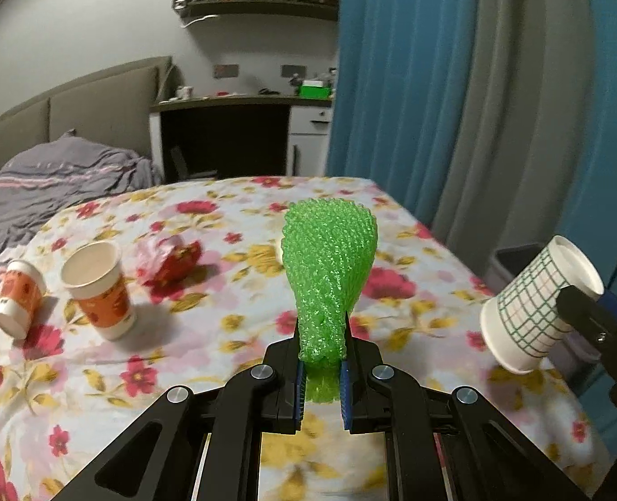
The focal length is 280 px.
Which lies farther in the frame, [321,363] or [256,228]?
[256,228]

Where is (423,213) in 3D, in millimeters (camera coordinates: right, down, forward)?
(292, -96, 650)

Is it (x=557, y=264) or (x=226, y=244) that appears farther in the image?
(x=226, y=244)

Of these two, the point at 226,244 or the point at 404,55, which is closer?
the point at 226,244

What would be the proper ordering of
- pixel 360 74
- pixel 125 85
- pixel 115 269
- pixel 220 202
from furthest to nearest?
pixel 125 85
pixel 360 74
pixel 220 202
pixel 115 269

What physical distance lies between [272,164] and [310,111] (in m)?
0.369

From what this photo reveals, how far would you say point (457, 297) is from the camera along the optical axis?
30.9 centimetres

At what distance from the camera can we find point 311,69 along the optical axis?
5.177ft

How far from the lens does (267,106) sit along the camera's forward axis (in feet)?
4.185

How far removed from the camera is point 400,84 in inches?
27.22

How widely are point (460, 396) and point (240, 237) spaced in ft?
1.184

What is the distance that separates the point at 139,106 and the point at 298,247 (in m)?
1.651

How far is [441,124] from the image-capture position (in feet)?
1.736

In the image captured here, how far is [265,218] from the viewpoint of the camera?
1.451 ft

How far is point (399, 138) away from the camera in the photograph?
29.42 inches

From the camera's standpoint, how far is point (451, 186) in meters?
0.551

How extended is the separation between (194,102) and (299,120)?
533 millimetres

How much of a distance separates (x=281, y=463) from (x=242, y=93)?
1.906m

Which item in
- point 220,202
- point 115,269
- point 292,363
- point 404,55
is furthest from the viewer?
point 404,55

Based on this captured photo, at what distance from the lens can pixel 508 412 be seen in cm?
17.0

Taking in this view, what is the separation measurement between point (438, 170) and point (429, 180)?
3.7cm

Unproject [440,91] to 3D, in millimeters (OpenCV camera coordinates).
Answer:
(309, -382, 516)

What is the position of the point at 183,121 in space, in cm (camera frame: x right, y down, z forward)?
(-73.0, -74.3, 133.6)
